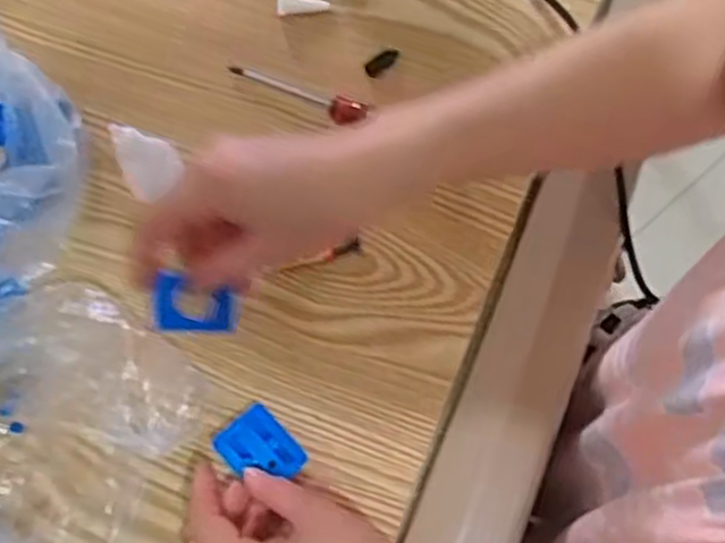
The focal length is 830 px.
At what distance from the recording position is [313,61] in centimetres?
54.8

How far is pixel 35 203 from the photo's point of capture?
480 mm

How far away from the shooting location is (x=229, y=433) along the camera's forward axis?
0.47 m

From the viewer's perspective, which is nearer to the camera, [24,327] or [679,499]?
[679,499]

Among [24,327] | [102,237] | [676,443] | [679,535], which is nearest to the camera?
[679,535]

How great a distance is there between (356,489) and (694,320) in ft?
0.68

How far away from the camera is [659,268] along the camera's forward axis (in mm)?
893

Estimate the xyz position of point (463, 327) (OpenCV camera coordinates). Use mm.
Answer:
(61, 33, 491)

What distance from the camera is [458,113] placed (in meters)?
0.40

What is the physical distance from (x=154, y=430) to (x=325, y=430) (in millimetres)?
94

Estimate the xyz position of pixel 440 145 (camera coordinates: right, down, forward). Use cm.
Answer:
(3.8, -6.0, 39.6)

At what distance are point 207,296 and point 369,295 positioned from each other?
0.11 meters

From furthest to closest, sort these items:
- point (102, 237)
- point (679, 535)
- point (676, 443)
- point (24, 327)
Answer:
point (102, 237) → point (24, 327) → point (676, 443) → point (679, 535)

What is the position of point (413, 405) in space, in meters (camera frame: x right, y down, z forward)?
(0.030, 0.077, 0.480)

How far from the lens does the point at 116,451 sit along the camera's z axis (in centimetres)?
48.6

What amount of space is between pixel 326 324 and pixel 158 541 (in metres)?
0.15

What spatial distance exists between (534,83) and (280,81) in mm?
204

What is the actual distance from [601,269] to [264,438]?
0.29 meters

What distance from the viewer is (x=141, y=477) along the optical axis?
483 mm

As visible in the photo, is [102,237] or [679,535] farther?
[102,237]

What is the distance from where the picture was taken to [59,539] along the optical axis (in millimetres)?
479

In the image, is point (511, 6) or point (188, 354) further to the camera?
point (511, 6)

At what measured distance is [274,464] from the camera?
462 millimetres
